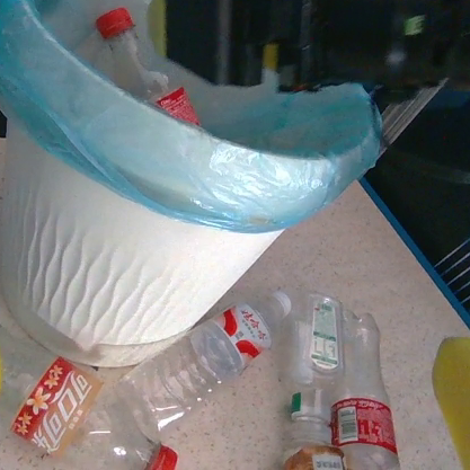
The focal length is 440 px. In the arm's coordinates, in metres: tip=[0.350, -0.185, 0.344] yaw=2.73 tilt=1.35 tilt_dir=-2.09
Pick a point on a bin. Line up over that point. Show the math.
Bin: pixel (107, 256)
Going straight down, the gripper lands: below the image
Error right in the image ≈ -0.010 m
Error up in the image ≈ 0.143 m
Image right, in the arm's axes = (cos(yaw), sin(yaw)) = (cos(2.73), sin(2.73)) = (-0.916, 0.400)
Image up, in the arm's axes = (-sin(yaw), cos(yaw)) = (-0.400, -0.916)
Move = error right × image right + error up × image up = -0.010 × (-0.916, 0.400) + 0.143 × (-0.400, -0.916) = (-0.048, -0.135) m
Goal = tip + move = (0.350, -0.185) + (-0.048, -0.135) = (0.302, -0.320) m
Distance to move = √((-0.048)² + (-0.135)²) = 0.143 m
Lined up before moving (within 0.02 m)? 0.143 ≥ 0.02, so no
